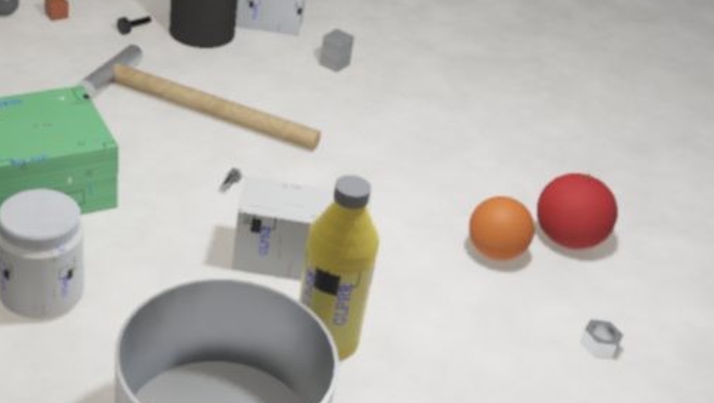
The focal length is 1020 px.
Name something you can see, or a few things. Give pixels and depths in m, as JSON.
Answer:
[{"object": "block", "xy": [336, 50], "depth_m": 1.323}, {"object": "jar", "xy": [39, 253], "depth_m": 0.852}, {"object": "bottle", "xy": [341, 263], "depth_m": 0.849}]

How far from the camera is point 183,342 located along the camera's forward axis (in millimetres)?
863

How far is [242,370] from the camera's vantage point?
88.5 cm

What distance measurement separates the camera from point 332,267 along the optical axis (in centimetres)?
85.3

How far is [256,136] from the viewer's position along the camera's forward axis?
1.190 m

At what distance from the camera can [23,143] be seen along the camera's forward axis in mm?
975

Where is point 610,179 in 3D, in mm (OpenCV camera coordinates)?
(294, -27, 1226)

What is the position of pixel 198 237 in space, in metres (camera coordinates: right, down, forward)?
(-0.161, 0.037, 1.025)

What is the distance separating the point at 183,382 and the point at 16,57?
1.936 ft

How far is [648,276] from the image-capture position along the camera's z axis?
1087 mm

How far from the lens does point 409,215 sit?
3.643 feet

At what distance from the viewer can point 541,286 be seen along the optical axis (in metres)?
1.047
